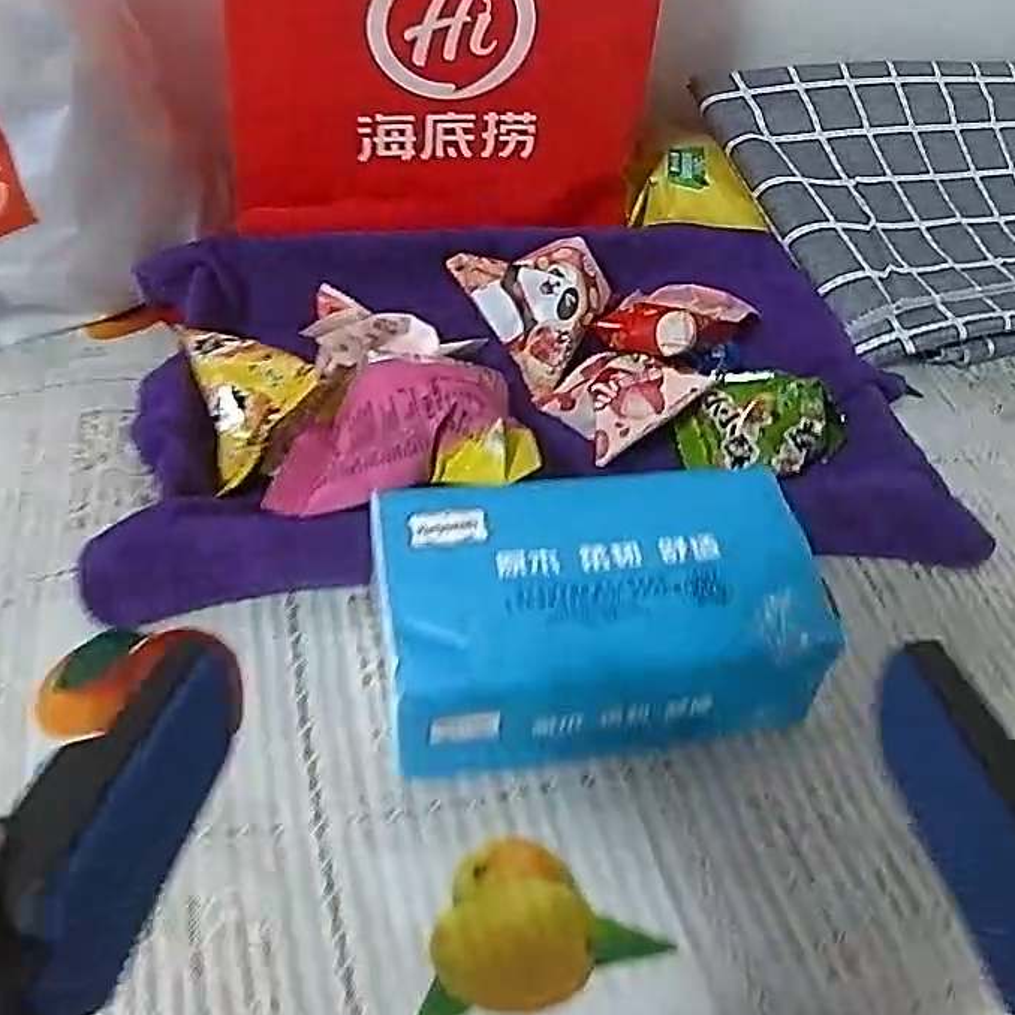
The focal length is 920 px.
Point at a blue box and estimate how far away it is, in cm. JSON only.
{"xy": [584, 616], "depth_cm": 29.1}
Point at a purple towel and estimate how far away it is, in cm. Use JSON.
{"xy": [875, 500], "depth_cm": 38.8}
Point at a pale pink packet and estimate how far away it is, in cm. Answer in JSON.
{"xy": [401, 406], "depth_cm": 35.7}
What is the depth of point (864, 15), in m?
0.60
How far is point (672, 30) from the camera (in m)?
0.58
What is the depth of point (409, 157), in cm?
47.9
